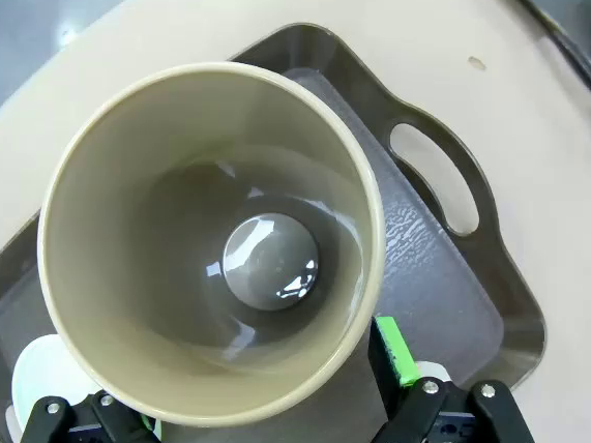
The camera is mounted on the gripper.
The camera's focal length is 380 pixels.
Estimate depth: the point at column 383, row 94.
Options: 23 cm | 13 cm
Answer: 23 cm
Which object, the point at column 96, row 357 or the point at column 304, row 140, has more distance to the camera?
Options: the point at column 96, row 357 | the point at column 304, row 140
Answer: the point at column 304, row 140
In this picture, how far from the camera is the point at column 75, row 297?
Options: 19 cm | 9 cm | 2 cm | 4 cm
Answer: 9 cm
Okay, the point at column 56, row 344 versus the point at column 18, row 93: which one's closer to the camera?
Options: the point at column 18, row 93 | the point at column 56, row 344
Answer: the point at column 56, row 344
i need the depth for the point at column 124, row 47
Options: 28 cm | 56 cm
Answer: 28 cm
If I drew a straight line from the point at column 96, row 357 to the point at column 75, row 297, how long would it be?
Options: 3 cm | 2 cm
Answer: 2 cm
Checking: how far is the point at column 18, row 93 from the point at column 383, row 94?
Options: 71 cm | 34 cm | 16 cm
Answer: 34 cm
